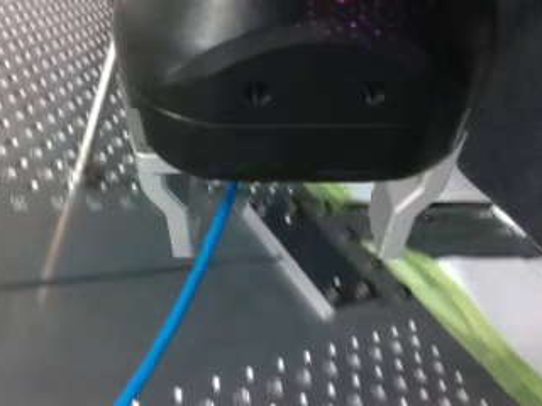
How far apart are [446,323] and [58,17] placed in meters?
0.43

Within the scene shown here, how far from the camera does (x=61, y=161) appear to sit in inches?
12.01

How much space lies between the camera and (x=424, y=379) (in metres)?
0.29

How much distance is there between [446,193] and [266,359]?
42.1 cm

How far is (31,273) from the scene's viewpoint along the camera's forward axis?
0.748ft

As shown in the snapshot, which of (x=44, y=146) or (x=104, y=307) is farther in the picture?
(x=44, y=146)

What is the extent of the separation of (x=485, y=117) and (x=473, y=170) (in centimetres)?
7.1

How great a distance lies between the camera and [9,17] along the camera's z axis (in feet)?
1.42

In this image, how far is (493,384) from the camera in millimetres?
323

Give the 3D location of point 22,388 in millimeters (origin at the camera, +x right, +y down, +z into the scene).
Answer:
(-91, 68, 184)

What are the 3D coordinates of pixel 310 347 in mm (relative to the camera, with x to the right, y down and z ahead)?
(21, 77, 273)

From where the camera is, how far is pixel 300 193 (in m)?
0.42

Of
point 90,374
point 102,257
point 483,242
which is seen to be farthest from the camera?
point 483,242

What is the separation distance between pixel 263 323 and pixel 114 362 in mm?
86

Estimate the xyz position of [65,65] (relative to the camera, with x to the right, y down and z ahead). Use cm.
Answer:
(-16.5, -11.0, 41.0)

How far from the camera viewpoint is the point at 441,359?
1.048 feet

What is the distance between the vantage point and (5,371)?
0.19 meters

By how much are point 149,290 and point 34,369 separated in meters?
0.07

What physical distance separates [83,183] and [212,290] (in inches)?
3.94

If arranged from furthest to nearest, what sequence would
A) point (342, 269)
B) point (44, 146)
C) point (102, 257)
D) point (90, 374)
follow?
point (342, 269), point (44, 146), point (102, 257), point (90, 374)

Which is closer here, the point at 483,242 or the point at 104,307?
the point at 104,307

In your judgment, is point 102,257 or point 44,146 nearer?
point 102,257

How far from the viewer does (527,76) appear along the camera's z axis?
65.0 cm
